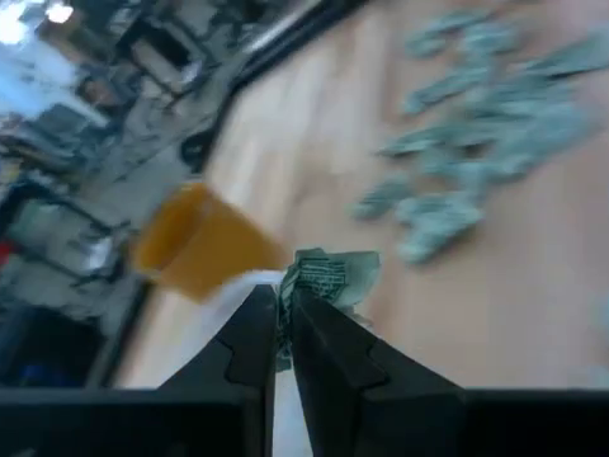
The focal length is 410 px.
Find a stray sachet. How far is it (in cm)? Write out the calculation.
Location: (392, 189)
Edges: (354, 218), (409, 178)
Apparent span = sqrt((409 - 354)^2 + (218 - 178)^2) = 68 px
Real span ≈ 5.1 cm
Depth = focal length * real span / apparent span = 410 * 5.1 / 68 = 30.8 cm
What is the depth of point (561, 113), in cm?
24.9
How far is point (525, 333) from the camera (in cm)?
20.3
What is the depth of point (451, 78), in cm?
34.3
